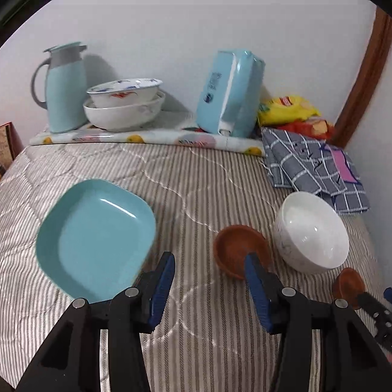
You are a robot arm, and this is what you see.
the spot at pixel (84, 115) depth: 15.8 inches
distance from the teal plate at (92, 238) to the spot at pixel (347, 196): 19.2 inches
Euclidean distance the white bowl at (312, 232) to the spot at pixel (295, 60): 18.8 inches
distance from camera to the teal plate at (92, 238): 8.0 inches
Euclidean distance the spot at pixel (77, 217) to the spot at pixel (84, 115): 13.4 inches
viewer distance to the spot at pixel (268, 91): 17.8 inches
sensor-to-spot at pixel (347, 196) distance: 12.5 inches
